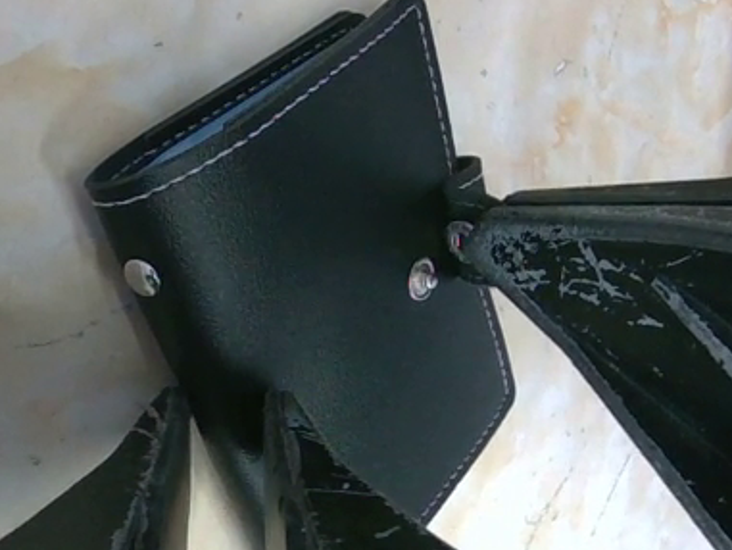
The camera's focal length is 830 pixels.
Input: What's the distance from my viewpoint to point <656, 6>? Use a full sentence.
Output: The range from the camera to point <656, 6> is 0.266 metres.
Input: What's the camera's distance to point <160, 27>? Use a full sentence.
Output: The estimated depth of point <160, 27> from the camera is 0.135 metres.
Input: For this image, determine the depth of point <244, 68>. Use a full sentence.
Output: The distance from the camera to point <244, 68> comes out to 0.150 metres.
Input: Work out which of point <684, 118> and point <458, 356> is closer to the camera. Use a full sentence.
Output: Of the two, point <684, 118> and point <458, 356>, the one nearest the camera is point <458, 356>.
Input: Camera distance of point <287, 337>? Use a full sentence.
Output: In camera coordinates, point <287, 337> has a depth of 0.148 metres.
Input: Point <684, 118> is how far from point <244, 68>? Use a full sentence.
Output: The actual distance between point <244, 68> and point <684, 118> is close to 0.192 metres.
Input: What is the depth value of point <352, 81>? Use a full sentence.
Output: The camera is separated from point <352, 81> by 0.150 metres.
Input: How much distance lies between point <287, 337> and point <458, 356>, point to point? Use a full sentence.
Output: The Euclidean distance from point <287, 337> to point <458, 356> measures 0.054 metres.
